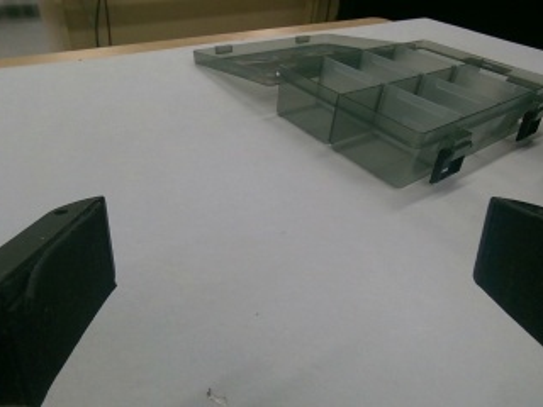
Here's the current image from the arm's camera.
- For the log: distance between the spot at (126, 89) and the spot at (119, 275) in cm? Return JSON.
- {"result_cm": 21.9}
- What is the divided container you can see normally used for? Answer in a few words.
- Sorting and storing small items
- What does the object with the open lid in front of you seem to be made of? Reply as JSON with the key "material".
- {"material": "plastic"}
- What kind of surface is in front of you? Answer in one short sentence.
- It is a flat, white tabletop.
- Report the point-to-point distance between the spot at (143, 131) and the box located at (413, 109). In cm, please. Return JSON.
- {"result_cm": 19.3}
- Relative to the camera, is the box located at (413, 109) farther off than the spot at (445, 273)? Return JSON.
- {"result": true}
